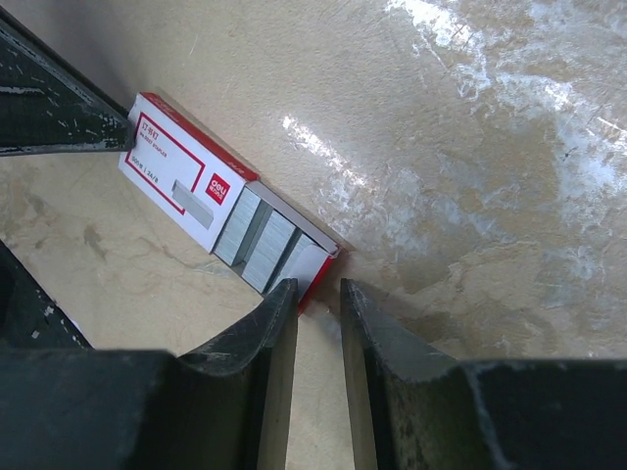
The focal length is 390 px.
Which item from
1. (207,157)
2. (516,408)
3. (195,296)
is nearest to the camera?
(516,408)

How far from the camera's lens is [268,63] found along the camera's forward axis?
5.87 inches

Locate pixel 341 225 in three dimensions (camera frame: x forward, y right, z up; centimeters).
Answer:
(14.9, 0.8, 0.6)

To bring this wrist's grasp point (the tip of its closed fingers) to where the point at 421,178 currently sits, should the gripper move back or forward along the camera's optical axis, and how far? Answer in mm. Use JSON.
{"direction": "back", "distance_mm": 18}

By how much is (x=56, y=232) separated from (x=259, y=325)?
0.21 metres

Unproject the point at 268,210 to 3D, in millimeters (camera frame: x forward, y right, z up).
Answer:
(152, -21, 12)

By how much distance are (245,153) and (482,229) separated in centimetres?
9.8

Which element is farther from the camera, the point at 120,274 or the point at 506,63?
the point at 120,274

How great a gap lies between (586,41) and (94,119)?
175mm

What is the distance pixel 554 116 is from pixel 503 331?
0.07 meters

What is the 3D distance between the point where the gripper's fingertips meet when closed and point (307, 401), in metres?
0.06

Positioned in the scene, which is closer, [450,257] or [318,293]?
[450,257]

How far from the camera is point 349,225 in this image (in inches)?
5.81

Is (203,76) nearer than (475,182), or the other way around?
(475,182)

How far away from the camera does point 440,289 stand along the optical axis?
0.14 m

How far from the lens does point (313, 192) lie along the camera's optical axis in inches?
5.98

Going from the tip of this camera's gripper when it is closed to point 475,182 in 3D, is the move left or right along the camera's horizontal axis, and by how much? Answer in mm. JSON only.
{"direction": "right", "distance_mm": 51}

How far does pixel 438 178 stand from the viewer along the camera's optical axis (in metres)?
0.13

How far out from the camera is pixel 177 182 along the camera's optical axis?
0.555 feet

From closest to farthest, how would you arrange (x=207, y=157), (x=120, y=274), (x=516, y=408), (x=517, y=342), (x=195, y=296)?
(x=516, y=408) < (x=517, y=342) < (x=207, y=157) < (x=195, y=296) < (x=120, y=274)

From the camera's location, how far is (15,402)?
0.104 feet

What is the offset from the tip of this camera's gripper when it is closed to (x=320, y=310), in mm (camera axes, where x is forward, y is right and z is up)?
(12, 1, -11)

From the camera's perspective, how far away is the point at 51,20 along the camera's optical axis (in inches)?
7.95

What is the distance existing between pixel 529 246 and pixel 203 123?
138 millimetres

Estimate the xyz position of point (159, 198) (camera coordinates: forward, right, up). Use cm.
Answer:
(17.7, -7.5, 2.0)

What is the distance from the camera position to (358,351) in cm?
8.0

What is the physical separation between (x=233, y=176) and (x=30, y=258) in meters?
0.20
